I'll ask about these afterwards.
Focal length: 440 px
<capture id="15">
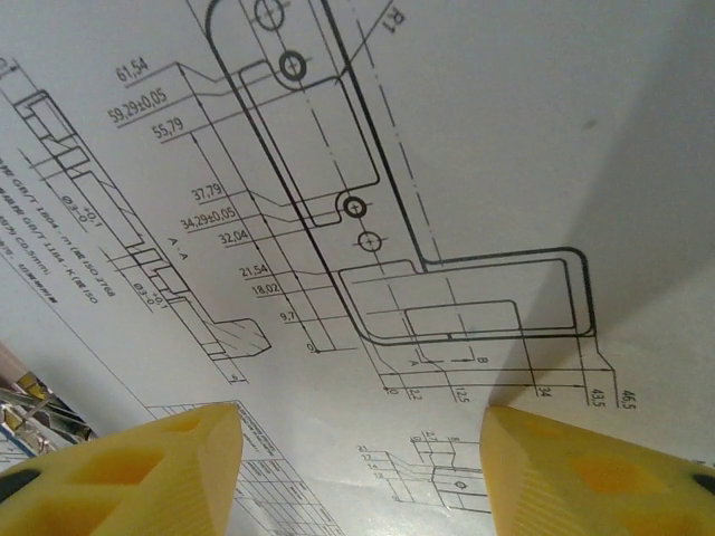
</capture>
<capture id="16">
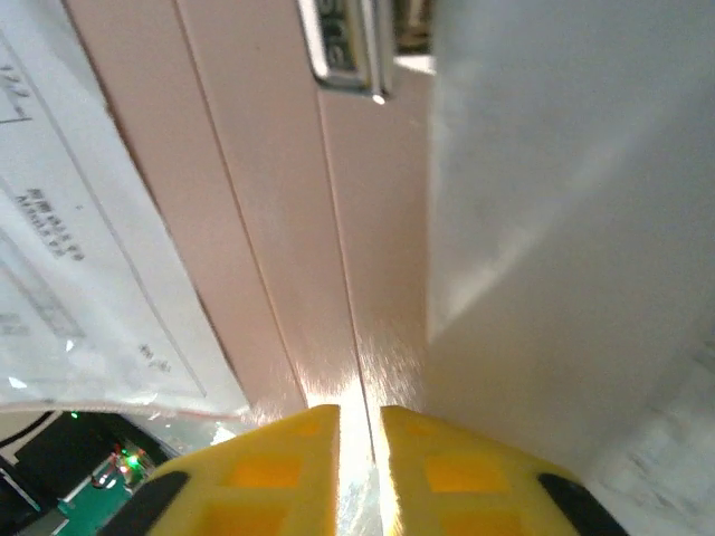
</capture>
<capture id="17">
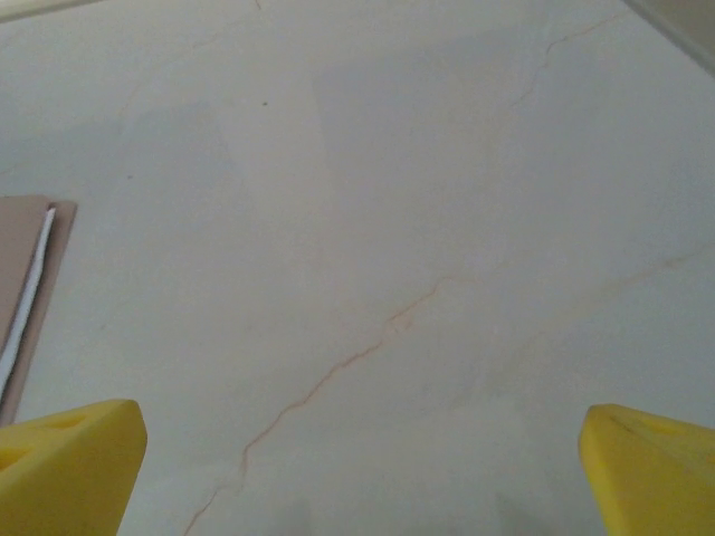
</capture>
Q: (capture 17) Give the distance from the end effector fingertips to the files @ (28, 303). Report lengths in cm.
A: 19.4 cm
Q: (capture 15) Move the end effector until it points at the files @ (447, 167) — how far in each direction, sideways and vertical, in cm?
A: 1.2 cm to the right and 5.7 cm up
